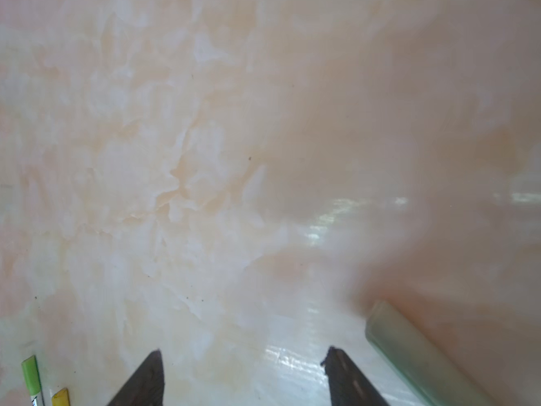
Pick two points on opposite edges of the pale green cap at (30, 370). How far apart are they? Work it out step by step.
Actual span ~ 4.2 cm
Endpoints: (28, 358), (34, 394)
Span in the image = sqrt((34 - 28)**2 + (394 - 358)**2) = 36 px
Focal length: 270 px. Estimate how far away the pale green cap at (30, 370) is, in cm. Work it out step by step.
Distance = focal length * actual span / span in the image = 270 * 4.2 / 36 = 31.5 cm
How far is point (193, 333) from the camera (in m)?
0.17
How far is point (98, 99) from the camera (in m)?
0.19
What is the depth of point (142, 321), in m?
0.19
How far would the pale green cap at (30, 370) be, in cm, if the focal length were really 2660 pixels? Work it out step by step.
Distance = focal length * actual span / span in the image = 2660 * 4.2 / 36 = 310.3 cm
